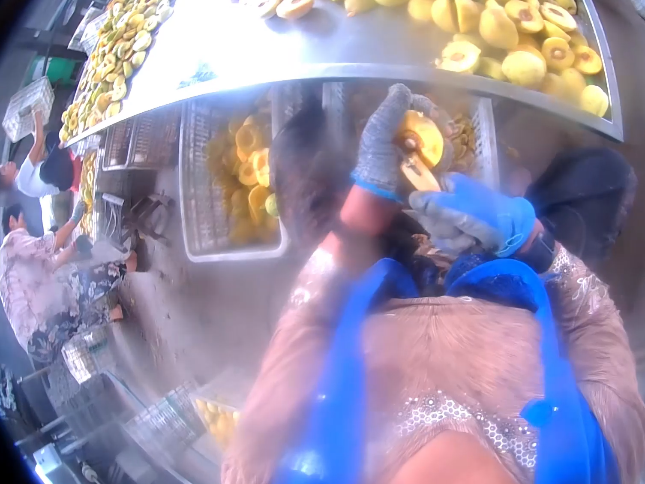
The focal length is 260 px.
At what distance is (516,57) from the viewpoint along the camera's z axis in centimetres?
21.4

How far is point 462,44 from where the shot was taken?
0.861 feet

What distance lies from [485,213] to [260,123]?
2.076ft

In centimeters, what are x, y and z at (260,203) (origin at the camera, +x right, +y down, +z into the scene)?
(-17.6, -10.5, 72.1)

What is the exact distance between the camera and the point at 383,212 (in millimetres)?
284

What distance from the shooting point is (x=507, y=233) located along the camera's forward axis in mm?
219

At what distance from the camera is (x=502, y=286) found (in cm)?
22.7

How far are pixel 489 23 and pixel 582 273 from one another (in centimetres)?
35.7

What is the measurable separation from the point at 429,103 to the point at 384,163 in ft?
0.248

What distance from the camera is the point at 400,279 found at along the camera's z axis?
29.3 centimetres

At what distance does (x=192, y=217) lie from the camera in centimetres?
71.3

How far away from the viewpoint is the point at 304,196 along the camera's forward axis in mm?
383

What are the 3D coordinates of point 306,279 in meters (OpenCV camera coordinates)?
(-0.021, 0.046, 0.323)

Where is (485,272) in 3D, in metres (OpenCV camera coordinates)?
(0.155, 0.030, 0.218)

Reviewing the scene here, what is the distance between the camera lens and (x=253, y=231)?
2.732 feet
